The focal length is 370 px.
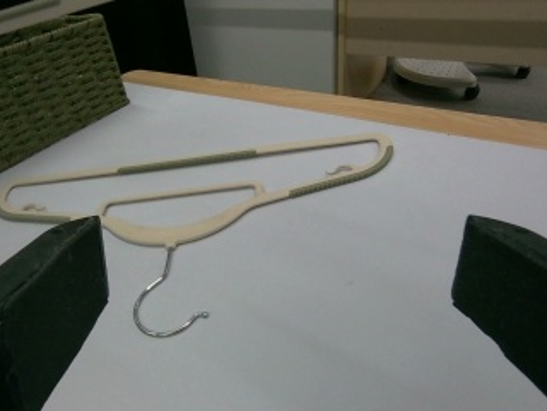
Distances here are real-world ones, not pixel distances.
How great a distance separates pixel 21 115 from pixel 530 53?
54.38 inches

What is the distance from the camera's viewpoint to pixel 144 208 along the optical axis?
13.22 inches

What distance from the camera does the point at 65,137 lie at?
466 mm

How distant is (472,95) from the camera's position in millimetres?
1731

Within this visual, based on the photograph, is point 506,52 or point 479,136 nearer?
point 479,136

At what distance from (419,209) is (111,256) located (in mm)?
248

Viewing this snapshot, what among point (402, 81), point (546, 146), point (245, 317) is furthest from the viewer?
point (402, 81)

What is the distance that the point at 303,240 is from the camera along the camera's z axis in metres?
0.286

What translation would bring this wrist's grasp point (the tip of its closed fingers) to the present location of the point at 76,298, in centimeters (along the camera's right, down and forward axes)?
(-4.1, 1.3, -3.9)

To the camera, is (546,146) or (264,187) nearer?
(264,187)

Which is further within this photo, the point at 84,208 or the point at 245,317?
the point at 84,208

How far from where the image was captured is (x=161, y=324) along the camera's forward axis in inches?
9.35

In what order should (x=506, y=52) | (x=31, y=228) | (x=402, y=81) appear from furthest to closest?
(x=402, y=81) → (x=506, y=52) → (x=31, y=228)

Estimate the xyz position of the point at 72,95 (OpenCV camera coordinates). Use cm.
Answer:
(-25.9, -14.2, 45.9)

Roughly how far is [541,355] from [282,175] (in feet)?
0.951

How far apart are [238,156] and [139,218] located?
11.9cm

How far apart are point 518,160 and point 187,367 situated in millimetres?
322

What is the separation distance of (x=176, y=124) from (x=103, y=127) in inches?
4.12

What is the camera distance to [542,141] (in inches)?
15.35

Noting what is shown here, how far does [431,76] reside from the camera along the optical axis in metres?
1.739

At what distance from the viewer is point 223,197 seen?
33.8 centimetres

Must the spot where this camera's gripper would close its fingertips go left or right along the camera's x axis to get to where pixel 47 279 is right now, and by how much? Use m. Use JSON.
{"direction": "left", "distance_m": 0.041}

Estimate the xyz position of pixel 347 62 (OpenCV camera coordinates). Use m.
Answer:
(0.296, -0.576, 1.521)

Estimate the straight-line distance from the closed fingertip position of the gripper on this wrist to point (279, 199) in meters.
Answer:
0.214

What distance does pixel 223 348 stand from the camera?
0.221 m

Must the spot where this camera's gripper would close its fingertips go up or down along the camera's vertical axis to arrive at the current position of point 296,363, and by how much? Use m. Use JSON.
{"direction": "down", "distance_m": 0.083}

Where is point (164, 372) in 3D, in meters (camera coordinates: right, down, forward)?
(-0.063, 0.097, 0.211)
